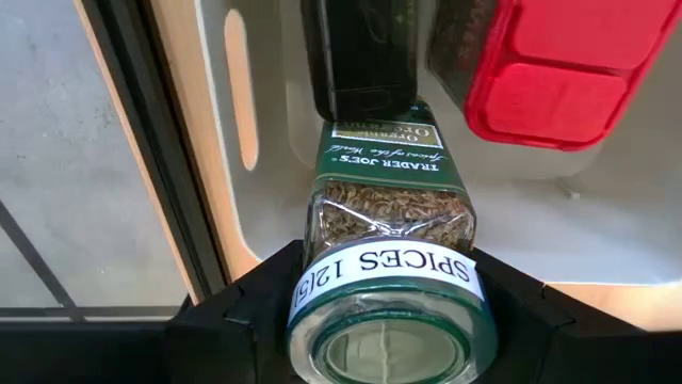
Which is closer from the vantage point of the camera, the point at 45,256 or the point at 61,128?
the point at 61,128

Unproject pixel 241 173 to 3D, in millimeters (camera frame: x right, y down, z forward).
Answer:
(-39, -8, 130)

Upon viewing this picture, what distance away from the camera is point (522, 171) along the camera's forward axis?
205 millimetres

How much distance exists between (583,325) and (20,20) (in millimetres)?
1365

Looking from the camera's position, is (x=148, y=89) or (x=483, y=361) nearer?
(x=483, y=361)

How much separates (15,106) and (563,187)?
4.814ft

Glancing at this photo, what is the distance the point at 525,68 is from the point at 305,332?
3.52 inches

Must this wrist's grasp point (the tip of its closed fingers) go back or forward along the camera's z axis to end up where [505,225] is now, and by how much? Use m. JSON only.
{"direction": "forward", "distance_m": 0.062}

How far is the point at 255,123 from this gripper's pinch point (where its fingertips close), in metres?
0.074

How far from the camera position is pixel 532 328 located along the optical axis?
0.065 metres

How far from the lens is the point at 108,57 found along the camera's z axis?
0.159 m

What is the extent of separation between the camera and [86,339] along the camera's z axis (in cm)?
3.5

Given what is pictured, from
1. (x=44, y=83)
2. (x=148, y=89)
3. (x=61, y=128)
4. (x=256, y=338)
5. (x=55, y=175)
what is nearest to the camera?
(x=256, y=338)

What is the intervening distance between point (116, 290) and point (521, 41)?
71.96 inches

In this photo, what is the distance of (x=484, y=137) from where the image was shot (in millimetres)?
110

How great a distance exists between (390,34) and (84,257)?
173.1 centimetres

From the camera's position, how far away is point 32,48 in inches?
38.21

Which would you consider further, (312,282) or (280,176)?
(280,176)

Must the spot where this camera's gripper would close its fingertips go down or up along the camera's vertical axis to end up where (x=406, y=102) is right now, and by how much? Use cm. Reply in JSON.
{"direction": "up", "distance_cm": 4.6}

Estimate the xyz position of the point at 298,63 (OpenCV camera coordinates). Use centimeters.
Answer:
(-2.3, -6.7, 17.4)

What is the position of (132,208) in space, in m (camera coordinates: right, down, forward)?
(-0.780, 0.048, 1.263)

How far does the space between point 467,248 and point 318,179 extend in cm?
4.2

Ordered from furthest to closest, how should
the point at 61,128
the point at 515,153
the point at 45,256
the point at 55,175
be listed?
the point at 45,256
the point at 55,175
the point at 61,128
the point at 515,153

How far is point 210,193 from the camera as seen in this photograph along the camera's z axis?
0.218 meters

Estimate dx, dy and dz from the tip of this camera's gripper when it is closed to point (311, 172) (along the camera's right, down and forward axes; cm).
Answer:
(-3.0, -3.3, 9.8)

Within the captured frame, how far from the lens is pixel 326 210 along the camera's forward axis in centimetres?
8.4

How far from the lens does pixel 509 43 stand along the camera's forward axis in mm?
93
